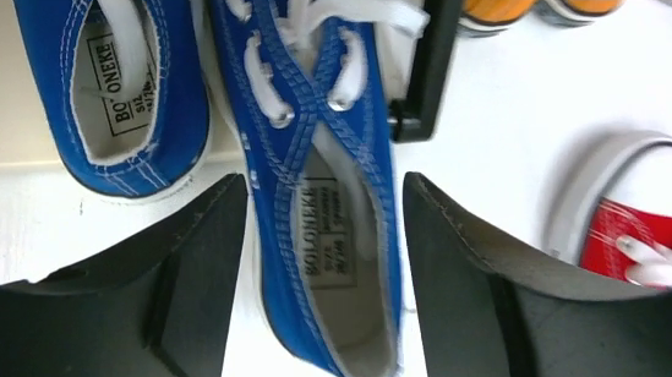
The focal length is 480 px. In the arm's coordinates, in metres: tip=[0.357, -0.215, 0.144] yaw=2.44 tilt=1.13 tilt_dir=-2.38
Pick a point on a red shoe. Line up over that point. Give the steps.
Red shoe: pixel (627, 220)
Where the gripper would land: (308, 193)
Gap right in the picture ≈ 0.190 m
Gap up in the picture ≈ -0.005 m
Picture right, in the arm's axes = (cos(yaw), sin(yaw)) = (cos(2.44), sin(2.44)) = (-0.764, 0.645)
Picture up, in the arm's axes = (-sin(yaw), cos(yaw)) = (-0.645, -0.764)
Move = gap right × picture right + gap up × picture up = 0.190 × (-0.764, 0.645) + (-0.005) × (-0.645, -0.764) = (-0.142, 0.126) m
Target = tip + move = (0.357, -0.215) + (-0.142, 0.126) = (0.215, -0.089) m
Length of the move = √((-0.142)² + 0.126²) = 0.190 m
Lined up already (within 0.02 m)? 0.190 ≥ 0.02, so no
